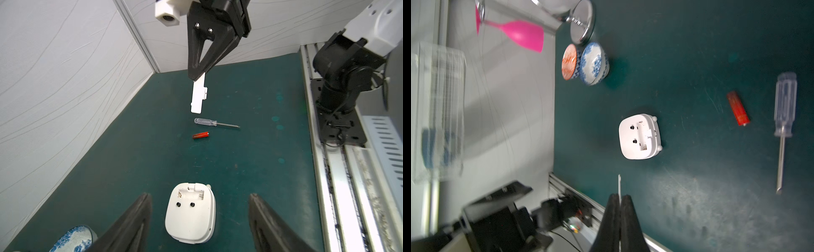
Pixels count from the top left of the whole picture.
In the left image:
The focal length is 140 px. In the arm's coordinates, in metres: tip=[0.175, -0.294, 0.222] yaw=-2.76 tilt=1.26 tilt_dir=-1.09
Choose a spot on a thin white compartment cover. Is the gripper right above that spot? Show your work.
Thin white compartment cover: at (198, 98)
Spot straight below the gripper: (239, 243)
Offset right in the picture ≈ -0.004 m
Offset up in the picture ≈ 0.120 m
Picture right, in the arm's axes = (cos(yaw), sin(yaw)) = (cos(-2.76), sin(-2.76)) = (-0.928, -0.372)
Picture up, in the arm's axes = (-sin(yaw), cos(yaw)) = (0.372, -0.928)
Move = offset right × picture right + offset up × picture up = -0.004 × (-0.928, -0.372) + 0.120 × (0.372, -0.928) = (0.048, -0.110) m
Target = tip + move = (0.175, -0.294) + (0.048, -0.110) = (0.223, -0.404) m
Length of the move = √(0.048² + (-0.110)²) = 0.120 m
Lined up (within 0.02 m)? 0.120 ≥ 0.02, so no
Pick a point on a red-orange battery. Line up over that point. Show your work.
Red-orange battery: at (200, 134)
Spot straight below the gripper: (239, 243)
Offset right in the picture ≈ -0.063 m
Offset up in the picture ≈ 0.231 m
Picture right, in the arm's axes = (cos(yaw), sin(yaw)) = (cos(-2.76), sin(-2.76)) = (-0.928, -0.372)
Picture up, in the arm's axes = (-sin(yaw), cos(yaw)) = (0.372, -0.928)
Move = offset right × picture right + offset up × picture up = -0.063 × (-0.928, -0.372) + 0.231 × (0.372, -0.928) = (0.144, -0.191) m
Target = tip + move = (0.175, -0.294) + (0.144, -0.191) = (0.319, -0.485) m
Length of the move = √(0.144² + (-0.191)²) = 0.239 m
Lined up already (within 0.02 m)? 0.239 ≥ 0.02, so no
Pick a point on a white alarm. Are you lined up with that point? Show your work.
White alarm: at (190, 215)
Spot straight below the gripper: (239, 243)
Offset right in the picture ≈ -0.076 m
Offset up in the picture ≈ 0.036 m
Picture right, in the arm's axes = (cos(yaw), sin(yaw)) = (cos(-2.76), sin(-2.76)) = (-0.928, -0.372)
Picture up, in the arm's axes = (-sin(yaw), cos(yaw)) = (0.372, -0.928)
Move = offset right × picture right + offset up × picture up = -0.076 × (-0.928, -0.372) + 0.036 × (0.372, -0.928) = (0.084, -0.005) m
Target = tip + move = (0.175, -0.294) + (0.084, -0.005) = (0.259, -0.299) m
Length of the move = √(0.084² + (-0.005)²) = 0.084 m
Lined up (within 0.02 m)? 0.084 ≥ 0.02, so no
